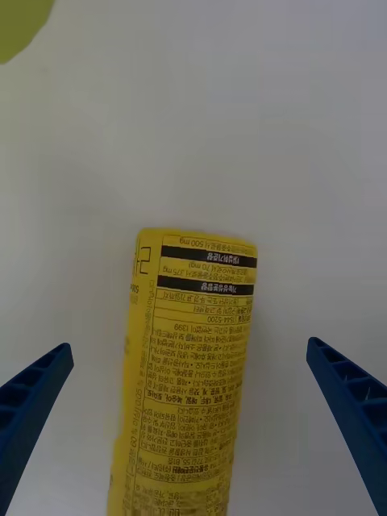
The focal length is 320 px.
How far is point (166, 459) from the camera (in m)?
0.136
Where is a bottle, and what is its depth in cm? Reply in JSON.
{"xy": [190, 379], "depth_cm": 13.7}
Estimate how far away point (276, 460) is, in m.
0.187
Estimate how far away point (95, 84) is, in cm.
20.1
